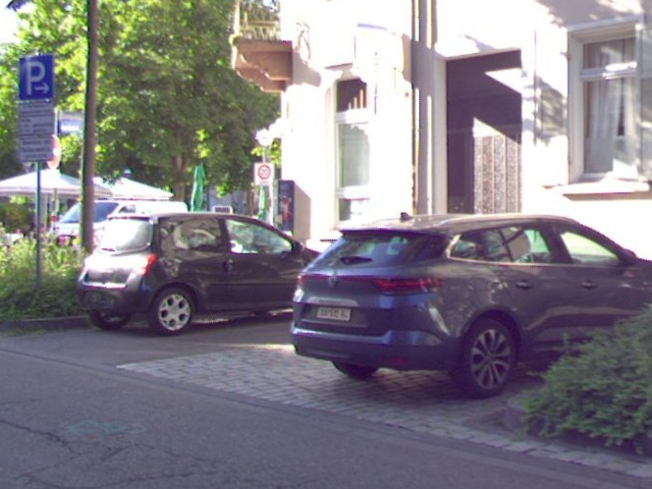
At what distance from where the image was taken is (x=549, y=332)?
8.45m

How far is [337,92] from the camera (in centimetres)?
1890

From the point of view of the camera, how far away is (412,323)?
747 centimetres

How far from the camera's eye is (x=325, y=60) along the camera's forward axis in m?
18.6

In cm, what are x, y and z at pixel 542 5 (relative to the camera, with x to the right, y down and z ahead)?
(335, -360, 1475)

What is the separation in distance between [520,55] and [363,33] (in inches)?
147

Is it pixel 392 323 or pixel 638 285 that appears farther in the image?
pixel 638 285

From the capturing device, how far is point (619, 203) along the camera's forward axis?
13.7m

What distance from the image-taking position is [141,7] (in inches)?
1458

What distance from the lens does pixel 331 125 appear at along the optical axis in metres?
18.9

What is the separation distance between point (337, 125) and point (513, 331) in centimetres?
1119

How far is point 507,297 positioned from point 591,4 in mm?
7677

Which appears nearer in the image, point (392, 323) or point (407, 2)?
point (392, 323)

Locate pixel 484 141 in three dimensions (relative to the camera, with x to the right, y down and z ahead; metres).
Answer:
(2.63, -1.66, 16.02)

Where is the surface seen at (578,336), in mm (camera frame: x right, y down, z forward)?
(2225, 800, 8475)

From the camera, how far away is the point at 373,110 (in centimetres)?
1776

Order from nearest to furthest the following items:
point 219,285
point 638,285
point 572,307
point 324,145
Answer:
point 572,307 → point 638,285 → point 219,285 → point 324,145

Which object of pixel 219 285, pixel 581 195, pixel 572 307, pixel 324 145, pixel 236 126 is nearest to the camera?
pixel 572 307

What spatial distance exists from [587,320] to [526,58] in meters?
7.32

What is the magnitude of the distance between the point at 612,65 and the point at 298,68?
7.07m

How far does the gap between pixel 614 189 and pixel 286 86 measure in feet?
27.0

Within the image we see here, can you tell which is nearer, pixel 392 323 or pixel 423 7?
pixel 392 323

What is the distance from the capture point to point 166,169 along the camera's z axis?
3677cm
